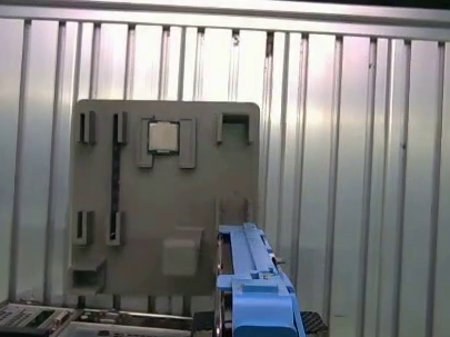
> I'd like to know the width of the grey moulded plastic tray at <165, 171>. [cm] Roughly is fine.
21
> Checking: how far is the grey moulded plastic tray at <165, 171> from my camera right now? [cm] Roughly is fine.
49
